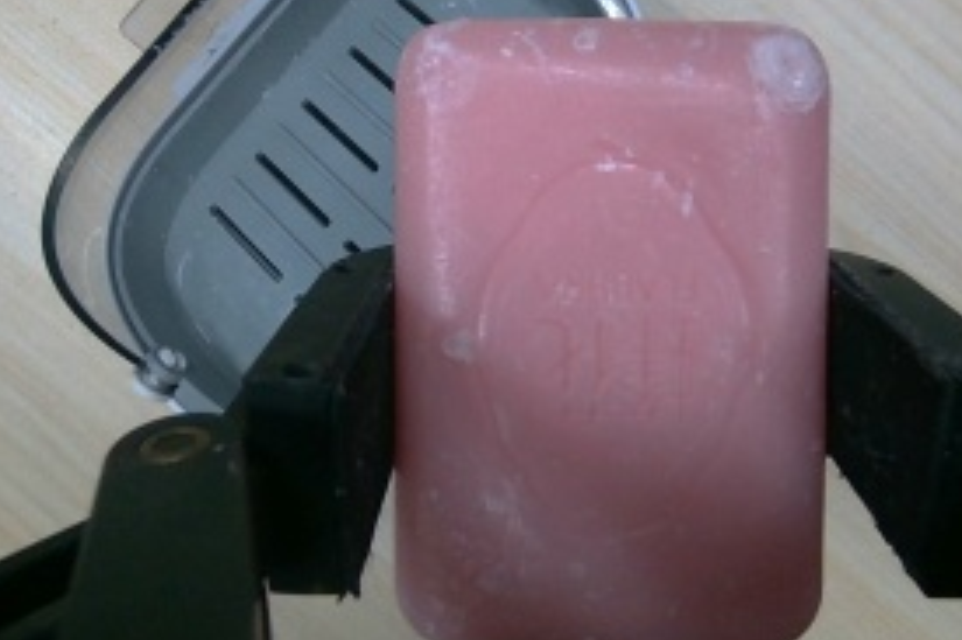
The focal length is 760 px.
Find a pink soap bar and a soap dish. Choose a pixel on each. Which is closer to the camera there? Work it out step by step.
Pink soap bar: pixel (613, 141), depth ≈ 8.1 cm
Soap dish: pixel (222, 190), depth ≈ 17.3 cm
Compare the depths: 8.1 < 17.3
Answer: pink soap bar
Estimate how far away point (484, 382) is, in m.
0.08
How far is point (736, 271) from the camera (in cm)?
8.2
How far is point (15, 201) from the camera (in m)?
0.21
